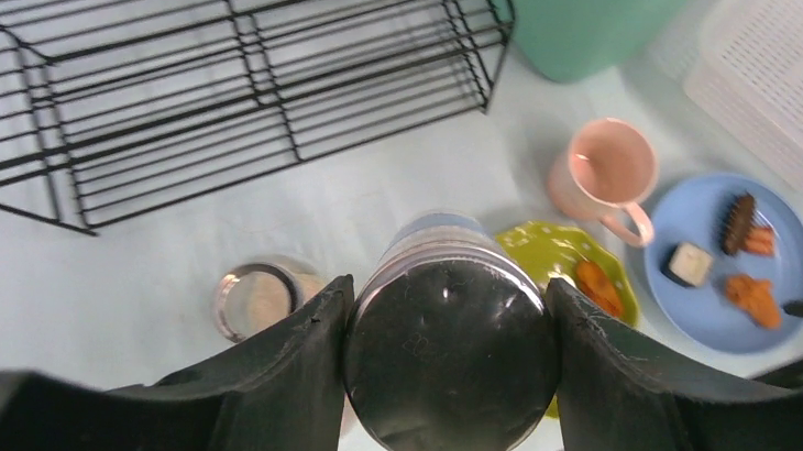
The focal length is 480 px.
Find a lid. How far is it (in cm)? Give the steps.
Pixel: (449, 347)
Edges: (344, 361), (558, 361)
Apparent size = 558 − 344 = 214 px
Physical size ≈ 5.1 cm
Distance = focal length × physical size / apparent size = 480 × 5.1 / 214 = 11.4 cm
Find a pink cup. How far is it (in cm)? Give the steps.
Pixel: (604, 171)
Edges: (595, 219), (636, 131)
Apparent size = √((636 − 595)² + (219 − 131)²) = 97 px
Physical size ≈ 9.5 cm
Distance = focal length × physical size / apparent size = 480 × 9.5 / 97 = 47.0 cm
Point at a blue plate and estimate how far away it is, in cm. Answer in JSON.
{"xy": [692, 208], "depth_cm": 53.2}
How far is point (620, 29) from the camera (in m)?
0.441
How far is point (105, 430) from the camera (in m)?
0.047
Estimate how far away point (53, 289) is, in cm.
45.5
